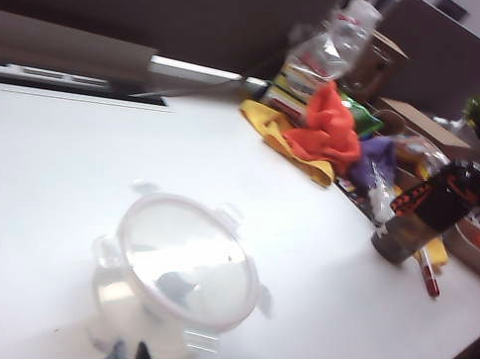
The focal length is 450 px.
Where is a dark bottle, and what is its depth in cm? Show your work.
Location: (434, 205)
Endpoints: (414, 187), (444, 230)
Size in pixels = sqrt((444 - 414)^2 + (230 - 187)^2) = 52 px
True size ≈ 8.7 cm
Depth = focal length * true size / size in pixels = 450 * 8.7 / 52 = 75.3 cm
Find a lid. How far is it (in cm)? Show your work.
Location: (190, 264)
Endpoints: (118, 229), (258, 291)
Size in pixels = sqrt((258 - 118)^2 + (291 - 229)^2) = 153 px
True size ≈ 15.5 cm
Depth = focal length * true size / size in pixels = 450 * 15.5 / 153 = 45.6 cm
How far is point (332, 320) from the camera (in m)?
0.618
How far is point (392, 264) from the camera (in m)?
0.823
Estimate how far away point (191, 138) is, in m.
0.773
